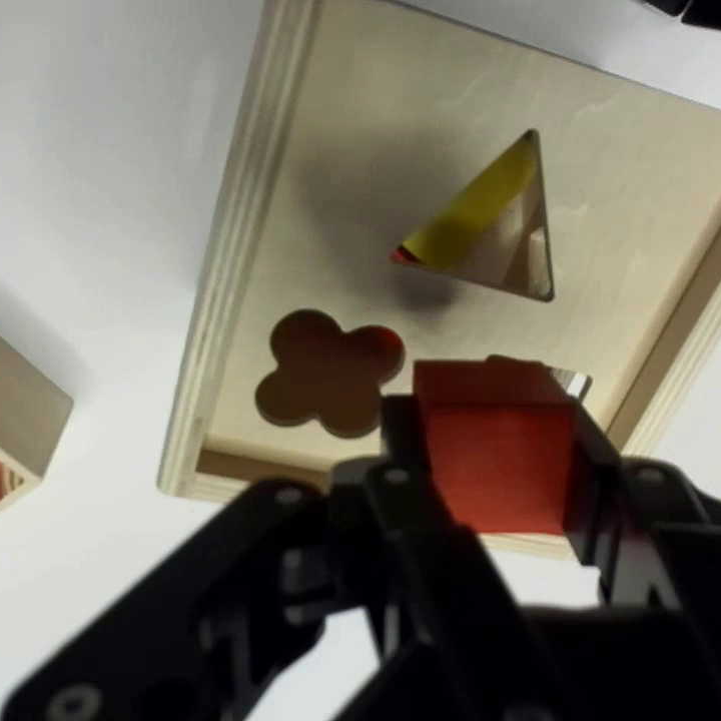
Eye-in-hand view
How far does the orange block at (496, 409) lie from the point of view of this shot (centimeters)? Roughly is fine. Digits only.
15
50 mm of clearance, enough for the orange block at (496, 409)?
Yes.
